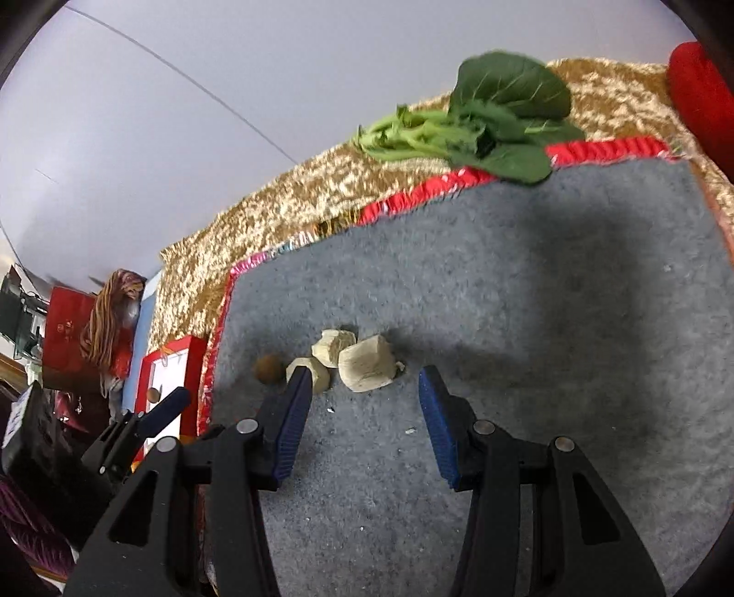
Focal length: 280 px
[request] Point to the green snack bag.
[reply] I'd need a view that shows the green snack bag, and this one doesn't.
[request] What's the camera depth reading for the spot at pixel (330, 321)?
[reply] 0.19 m
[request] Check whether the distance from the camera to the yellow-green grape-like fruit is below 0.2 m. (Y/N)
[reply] I can't find the yellow-green grape-like fruit in this picture.
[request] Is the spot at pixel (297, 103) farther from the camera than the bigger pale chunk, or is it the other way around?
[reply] the spot at pixel (297, 103)
